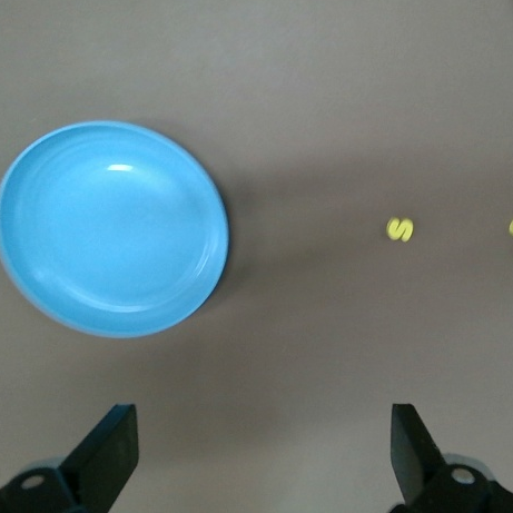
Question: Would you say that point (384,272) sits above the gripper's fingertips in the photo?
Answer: yes

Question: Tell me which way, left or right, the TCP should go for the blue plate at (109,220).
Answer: left

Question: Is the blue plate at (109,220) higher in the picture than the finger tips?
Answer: yes

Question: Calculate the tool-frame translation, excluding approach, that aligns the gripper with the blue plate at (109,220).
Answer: left by 0.16 m, up by 0.07 m

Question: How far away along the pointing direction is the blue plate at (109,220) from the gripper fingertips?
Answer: around 0.24 m

